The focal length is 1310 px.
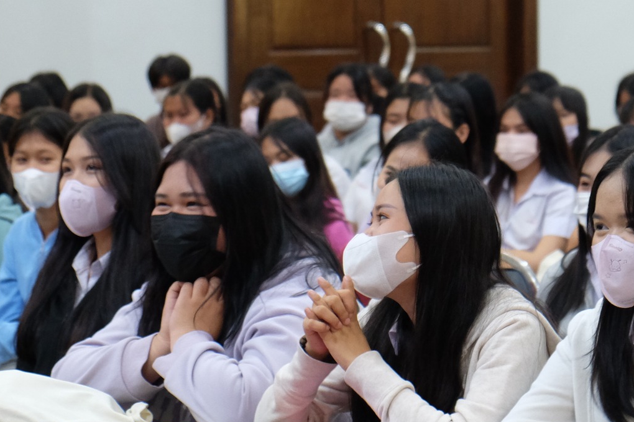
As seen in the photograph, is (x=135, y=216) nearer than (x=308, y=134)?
Yes

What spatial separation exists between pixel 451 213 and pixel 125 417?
64 centimetres

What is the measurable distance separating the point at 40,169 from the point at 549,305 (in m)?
1.44

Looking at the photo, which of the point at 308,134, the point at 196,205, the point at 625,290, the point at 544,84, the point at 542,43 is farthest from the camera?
the point at 542,43

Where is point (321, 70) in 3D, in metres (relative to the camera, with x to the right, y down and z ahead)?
(0.03, -0.88, 8.23)

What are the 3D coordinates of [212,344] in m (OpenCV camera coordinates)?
(-0.19, 0.25, 2.44)

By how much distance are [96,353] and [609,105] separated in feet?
21.9

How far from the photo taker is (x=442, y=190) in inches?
84.1

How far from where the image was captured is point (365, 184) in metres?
5.23

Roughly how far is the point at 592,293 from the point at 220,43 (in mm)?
4995

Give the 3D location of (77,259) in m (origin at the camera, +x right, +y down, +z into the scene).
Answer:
(-0.56, 0.11, 3.10)

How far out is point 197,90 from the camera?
5773 millimetres

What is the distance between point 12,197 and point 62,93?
288 centimetres

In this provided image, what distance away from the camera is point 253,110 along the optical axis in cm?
652

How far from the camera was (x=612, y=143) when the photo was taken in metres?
3.36

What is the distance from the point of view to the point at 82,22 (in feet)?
24.7

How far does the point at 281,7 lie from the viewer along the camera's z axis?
319 inches

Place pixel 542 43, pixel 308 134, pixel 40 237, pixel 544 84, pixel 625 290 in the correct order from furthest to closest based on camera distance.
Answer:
pixel 542 43 > pixel 544 84 > pixel 308 134 > pixel 40 237 > pixel 625 290

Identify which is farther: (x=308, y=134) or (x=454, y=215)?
(x=308, y=134)

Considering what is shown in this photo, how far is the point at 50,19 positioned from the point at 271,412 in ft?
18.4

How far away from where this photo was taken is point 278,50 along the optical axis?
26.6 ft

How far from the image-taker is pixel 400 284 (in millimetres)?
2146

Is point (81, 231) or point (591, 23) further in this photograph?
point (591, 23)
